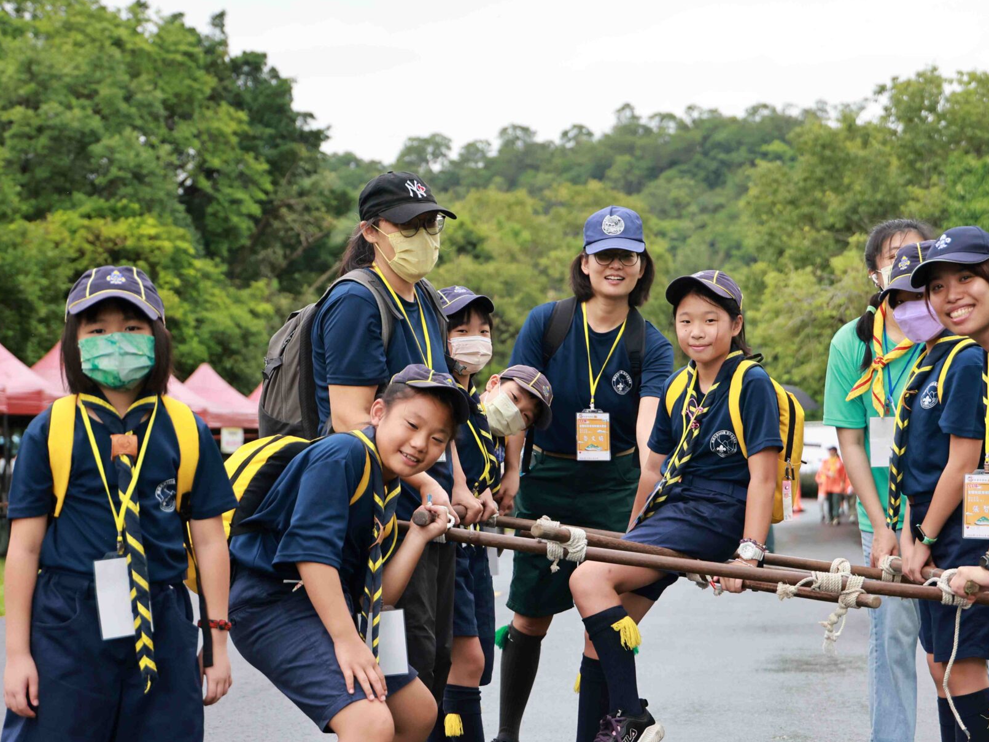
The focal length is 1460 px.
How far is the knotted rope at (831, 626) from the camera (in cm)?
460.9
